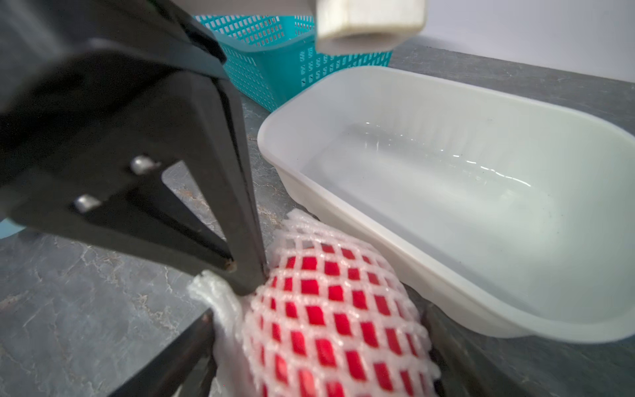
From the wrist cam's viewpoint, getting the tool on the basket at [274, 65] means going up.
In the gripper's frame, the white plastic tub at [484, 184] sits relative to its pointing line, up or down, at 0.6cm up.
In this image, the basket at [274, 65] sits on the gripper's left.
